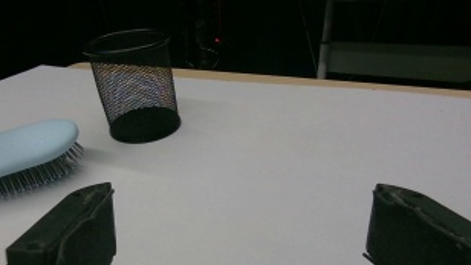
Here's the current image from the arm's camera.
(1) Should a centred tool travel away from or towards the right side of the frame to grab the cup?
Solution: Away from
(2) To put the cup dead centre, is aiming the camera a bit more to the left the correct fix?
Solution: Yes
